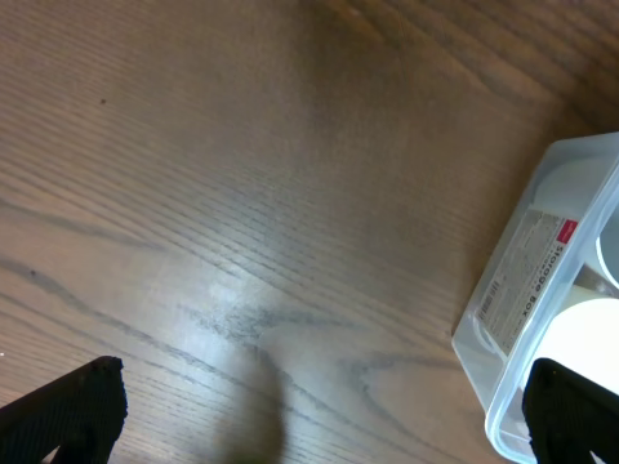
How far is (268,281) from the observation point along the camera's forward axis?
0.968 feet

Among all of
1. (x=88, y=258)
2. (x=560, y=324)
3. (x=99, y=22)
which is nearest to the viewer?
(x=560, y=324)

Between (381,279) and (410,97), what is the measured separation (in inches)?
4.86

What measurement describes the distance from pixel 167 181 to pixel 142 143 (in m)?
0.028

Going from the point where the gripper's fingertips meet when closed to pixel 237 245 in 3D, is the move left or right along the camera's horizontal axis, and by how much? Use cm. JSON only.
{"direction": "left", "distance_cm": 5.0}

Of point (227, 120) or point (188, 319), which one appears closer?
point (227, 120)

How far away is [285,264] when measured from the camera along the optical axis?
292 mm

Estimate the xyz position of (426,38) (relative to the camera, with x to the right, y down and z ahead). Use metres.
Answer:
(0.073, -0.122, 0.260)

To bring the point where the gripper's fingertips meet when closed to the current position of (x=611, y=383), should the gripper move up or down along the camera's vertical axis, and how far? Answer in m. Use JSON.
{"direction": "down", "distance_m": 0.046}

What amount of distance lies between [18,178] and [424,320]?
294 mm

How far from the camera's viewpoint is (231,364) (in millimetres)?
309

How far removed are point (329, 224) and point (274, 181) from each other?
4.8 cm

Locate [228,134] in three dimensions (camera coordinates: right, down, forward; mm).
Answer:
(-52, -63, 274)

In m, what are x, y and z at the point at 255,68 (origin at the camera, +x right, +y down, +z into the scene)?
(-0.034, -0.103, 0.265)

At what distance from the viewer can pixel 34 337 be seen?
0.305 m

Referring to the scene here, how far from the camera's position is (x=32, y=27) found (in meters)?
0.260

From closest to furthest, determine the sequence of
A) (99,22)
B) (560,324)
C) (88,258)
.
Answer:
(560,324) → (99,22) → (88,258)

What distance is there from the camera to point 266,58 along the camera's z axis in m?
0.263

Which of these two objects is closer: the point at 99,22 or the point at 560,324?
the point at 560,324

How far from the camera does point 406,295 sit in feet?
0.974

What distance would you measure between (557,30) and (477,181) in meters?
0.105

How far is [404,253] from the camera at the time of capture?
290 millimetres

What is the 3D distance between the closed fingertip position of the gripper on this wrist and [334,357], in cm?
22.1

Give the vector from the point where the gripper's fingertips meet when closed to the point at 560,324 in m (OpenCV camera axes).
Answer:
(0.126, 0.013, 0.113)

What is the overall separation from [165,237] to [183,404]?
0.422 ft

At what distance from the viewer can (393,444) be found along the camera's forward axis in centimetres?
32.3

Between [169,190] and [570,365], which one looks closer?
[570,365]
